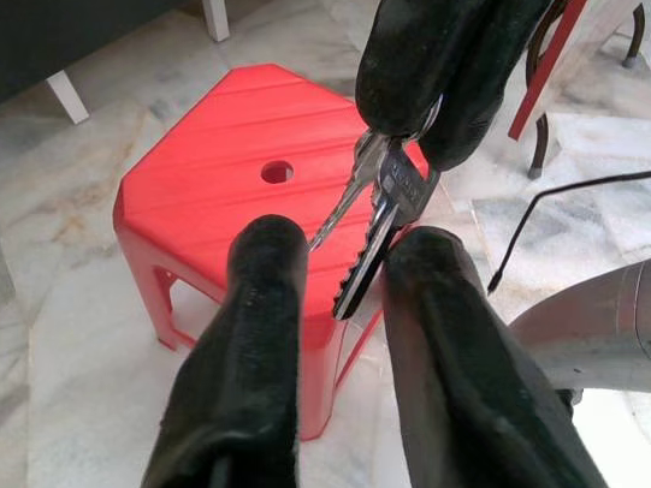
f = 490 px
- Which one is less deep in the scene, point (0,364) or point (602,69)?
[A] point (602,69)
[B] point (0,364)
- B
- How much distance separates the camera from point (136,120)?
[A] 66.8 cm
[B] 41.4 cm
[C] 107.7 cm
- C
- Not the pixel distance, the real one: how far is point (337,435) from point (184,338)?
[A] 29.1 cm
[B] 59.1 cm
[C] 41.5 cm
[D] 84.3 cm
- A
- Distance of point (602,69) relative to point (104,245)?
[A] 118.6 cm
[B] 82.3 cm
[C] 57.1 cm
[D] 171.0 cm
- A
- Give me the range from the camera to point (104,245).
[A] 56.8 cm
[B] 157.8 cm
[C] 94.7 cm
- C
